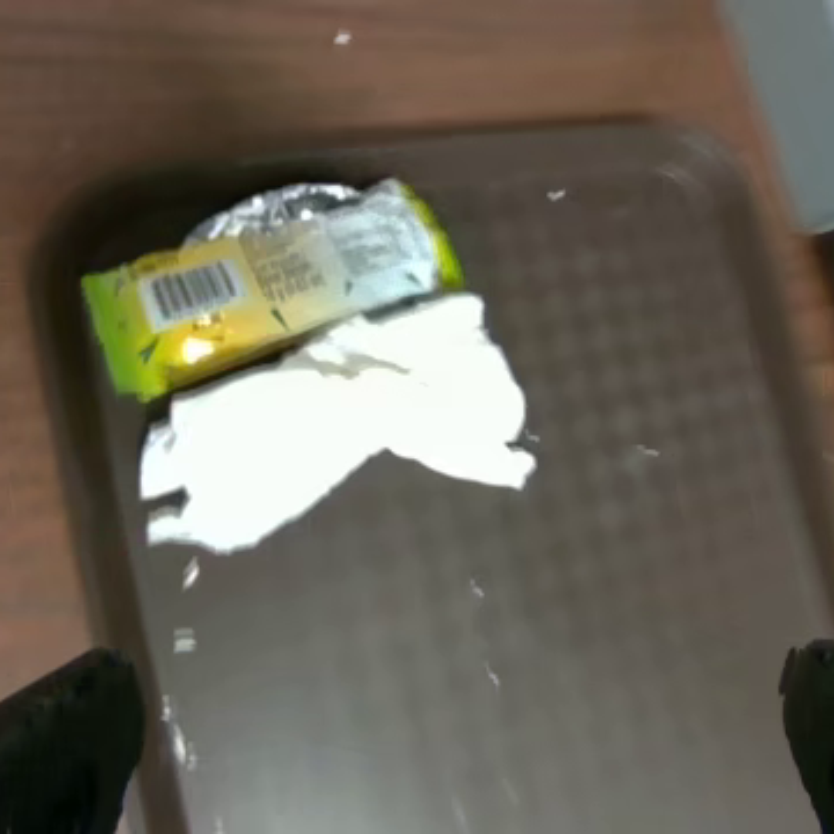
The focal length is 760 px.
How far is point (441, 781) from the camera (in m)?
0.271
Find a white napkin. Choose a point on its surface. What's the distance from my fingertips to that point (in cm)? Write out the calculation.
Where the fingertips would meet: at (449, 685), depth ≈ 9.5 cm
White napkin: at (397, 383), depth ≈ 26.7 cm
Ahead = object depth − fingertip depth = 26.7 − 9.5 = 17.2 cm
Right of the fingertips ≈ -2.0 cm
Down from the fingertips ≈ -4.6 cm
Total distance = √(ahead² + right² + down²) = √(17.2² + (-2.0)² + (-4.6)²) = 17.9 cm
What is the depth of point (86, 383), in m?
0.256
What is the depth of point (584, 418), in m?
0.314
